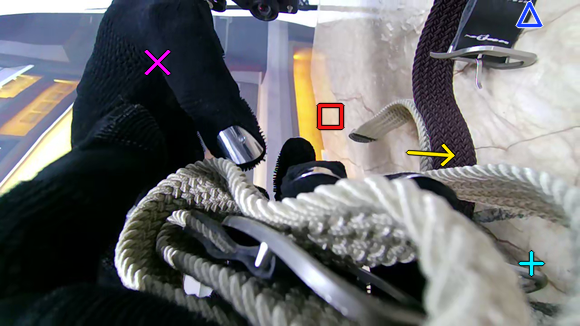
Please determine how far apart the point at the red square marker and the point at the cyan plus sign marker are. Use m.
0.485 meters
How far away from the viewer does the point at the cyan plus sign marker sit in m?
0.134 meters
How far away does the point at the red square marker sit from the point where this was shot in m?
0.583 meters
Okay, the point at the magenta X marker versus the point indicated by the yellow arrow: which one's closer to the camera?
the point at the magenta X marker
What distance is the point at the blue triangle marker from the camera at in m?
0.134 meters
